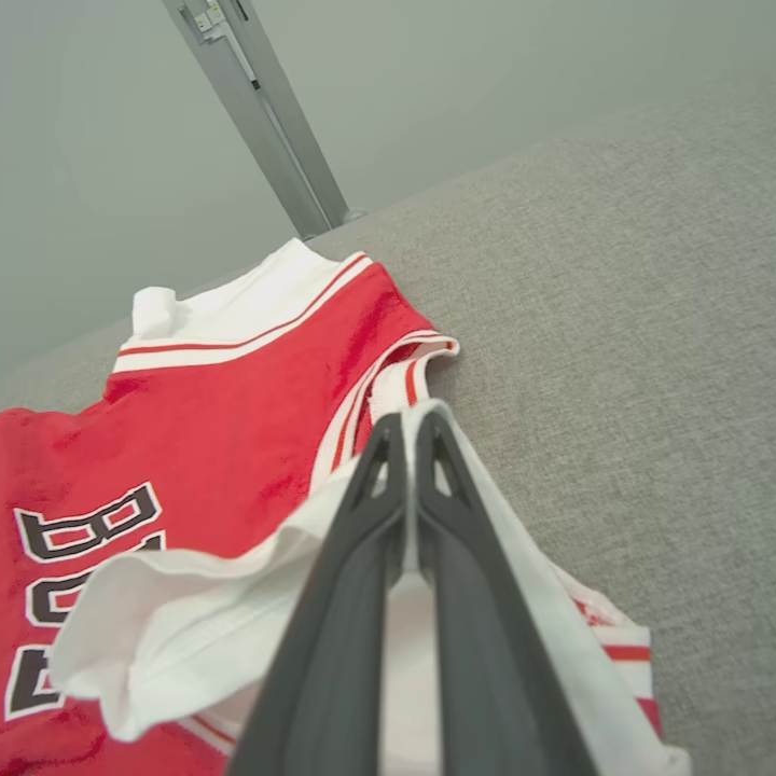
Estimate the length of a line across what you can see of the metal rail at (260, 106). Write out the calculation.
Actual size: about 7.3 cm
Opposite edges: (233, 123), (292, 88)
Size in the image = sqrt((292 - 233)^2 + (123 - 88)^2) = 69 px
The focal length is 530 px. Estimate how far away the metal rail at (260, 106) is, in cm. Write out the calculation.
Distance = focal length * actual size / size in the image = 530 * 7.3 / 69 = 56.1 cm
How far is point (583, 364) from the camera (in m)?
0.20
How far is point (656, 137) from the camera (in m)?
0.29
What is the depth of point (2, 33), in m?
0.48
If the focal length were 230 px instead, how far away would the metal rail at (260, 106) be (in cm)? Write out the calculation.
Distance = focal length * actual size / size in the image = 230 * 7.3 / 69 = 24.3 cm
